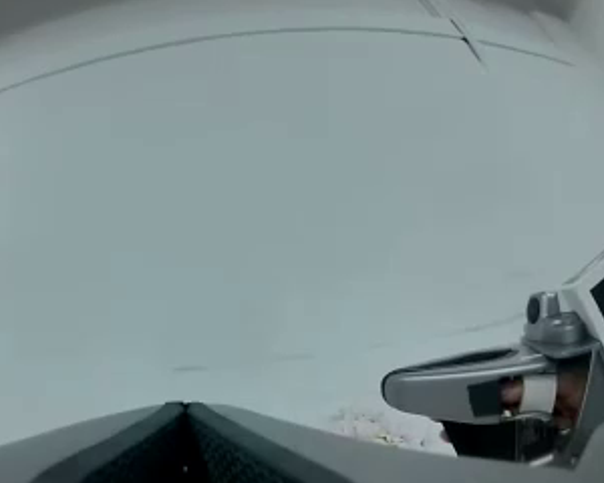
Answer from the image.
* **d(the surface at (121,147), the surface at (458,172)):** 1.018 metres
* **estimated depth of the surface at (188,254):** 0.701 metres
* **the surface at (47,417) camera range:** 0.477 metres
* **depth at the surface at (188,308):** 0.659 metres
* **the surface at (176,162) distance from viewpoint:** 0.776 metres
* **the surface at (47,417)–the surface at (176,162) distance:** 0.765 metres
